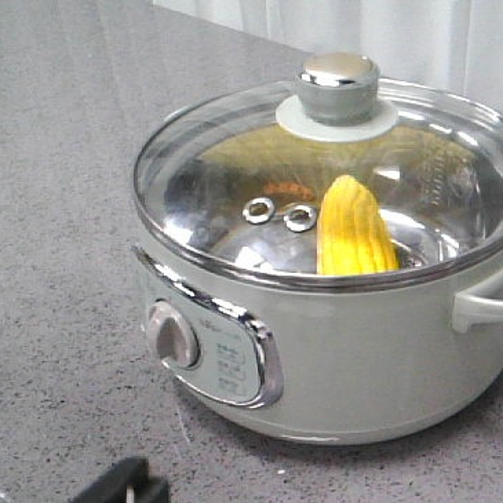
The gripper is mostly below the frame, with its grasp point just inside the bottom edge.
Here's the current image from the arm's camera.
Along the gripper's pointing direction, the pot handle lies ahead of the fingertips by 22 centimetres.
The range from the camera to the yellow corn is 38 centimetres.
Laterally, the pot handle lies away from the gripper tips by 6 centimetres to the right.
